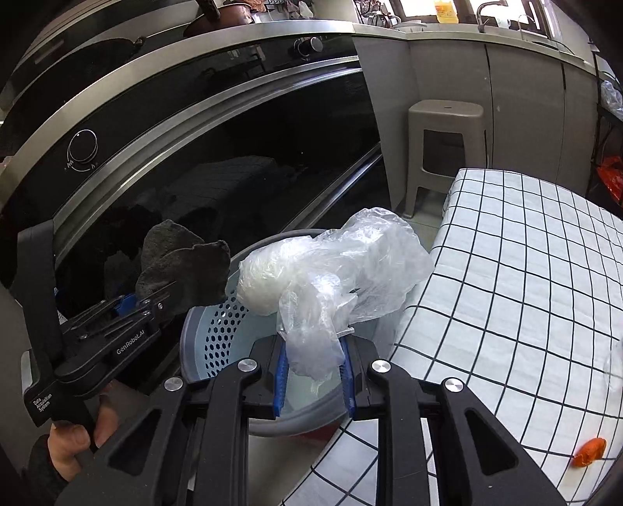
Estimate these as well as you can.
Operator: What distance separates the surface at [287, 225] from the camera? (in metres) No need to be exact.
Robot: About 0.49m.
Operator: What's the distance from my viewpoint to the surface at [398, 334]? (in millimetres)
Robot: Roughly 216mm from the viewpoint.
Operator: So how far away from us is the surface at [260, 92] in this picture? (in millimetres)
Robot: Estimated at 334mm.
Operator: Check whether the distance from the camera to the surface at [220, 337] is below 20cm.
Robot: No.
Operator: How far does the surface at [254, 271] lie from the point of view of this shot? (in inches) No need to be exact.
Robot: Somewhere near 5in.
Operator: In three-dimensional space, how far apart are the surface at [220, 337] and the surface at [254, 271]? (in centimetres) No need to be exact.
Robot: Estimated: 25cm.
